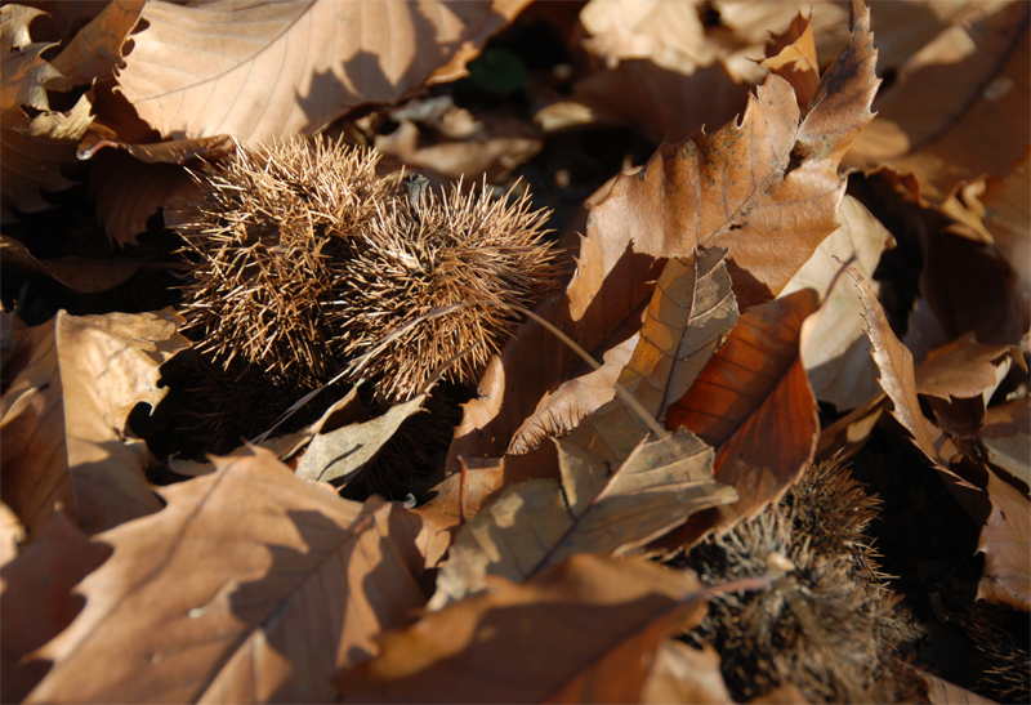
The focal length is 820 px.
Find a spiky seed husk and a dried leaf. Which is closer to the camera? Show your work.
Spiky seed husk: at (355, 270), depth ≈ 18.8 cm
Dried leaf: at (581, 512), depth ≈ 15.5 cm
Depths: 15.5 < 18.8
Closer: dried leaf
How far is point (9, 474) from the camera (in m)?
0.172
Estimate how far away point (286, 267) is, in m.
0.187
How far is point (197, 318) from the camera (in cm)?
19.7
